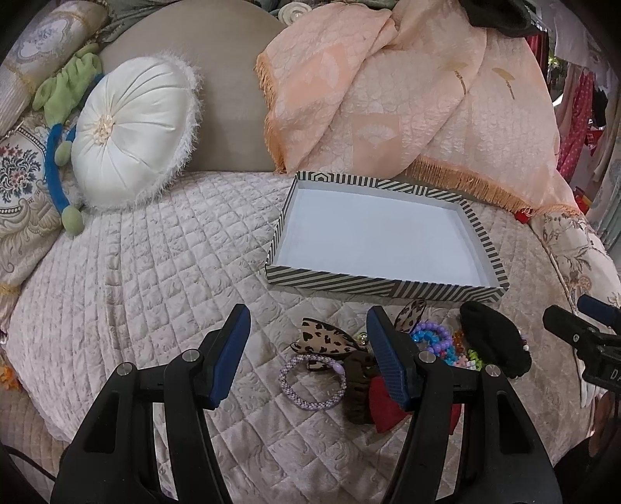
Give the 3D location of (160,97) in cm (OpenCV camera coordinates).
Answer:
(-28.7, -30.7, 32.6)

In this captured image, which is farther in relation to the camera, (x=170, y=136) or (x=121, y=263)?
(x=170, y=136)

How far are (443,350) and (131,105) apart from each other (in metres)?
0.65

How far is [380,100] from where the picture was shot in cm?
37.6

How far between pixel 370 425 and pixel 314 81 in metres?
0.51

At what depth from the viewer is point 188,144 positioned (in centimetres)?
39.1

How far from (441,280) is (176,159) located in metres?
0.50

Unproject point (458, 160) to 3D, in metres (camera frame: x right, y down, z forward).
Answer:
(0.313, -0.195, 0.397)

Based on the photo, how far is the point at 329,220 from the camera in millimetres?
372

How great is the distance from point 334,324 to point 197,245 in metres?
0.23

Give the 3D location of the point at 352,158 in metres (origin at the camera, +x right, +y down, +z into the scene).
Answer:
(0.090, -0.190, 0.444)

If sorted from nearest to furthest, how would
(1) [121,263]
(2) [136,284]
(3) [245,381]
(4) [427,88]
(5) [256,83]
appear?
(3) [245,381] → (2) [136,284] → (1) [121,263] → (4) [427,88] → (5) [256,83]

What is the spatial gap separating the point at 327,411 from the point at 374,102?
1.607ft

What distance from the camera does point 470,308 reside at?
8.98 inches

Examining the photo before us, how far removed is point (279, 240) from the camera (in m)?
0.31

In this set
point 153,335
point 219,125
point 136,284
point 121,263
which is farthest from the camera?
point 219,125

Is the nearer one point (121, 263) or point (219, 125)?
point (121, 263)

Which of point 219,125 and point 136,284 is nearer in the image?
point 136,284

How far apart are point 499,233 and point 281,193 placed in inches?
17.95

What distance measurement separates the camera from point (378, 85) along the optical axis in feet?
1.20

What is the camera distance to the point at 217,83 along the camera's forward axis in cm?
40.7

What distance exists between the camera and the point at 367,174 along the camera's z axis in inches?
17.68

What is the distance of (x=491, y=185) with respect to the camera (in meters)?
0.42
